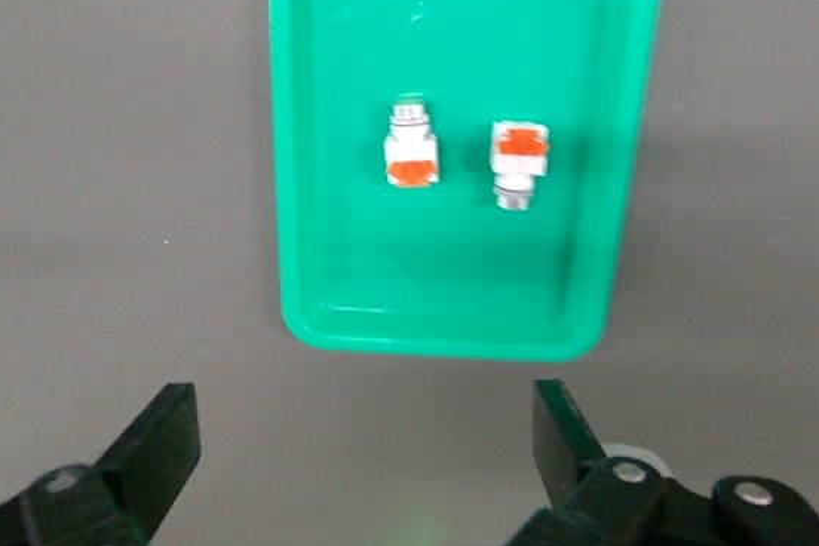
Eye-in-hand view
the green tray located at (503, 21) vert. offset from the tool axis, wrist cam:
6.7 inches up
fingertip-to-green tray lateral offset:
3.3 inches to the right
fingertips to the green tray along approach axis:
10.7 inches
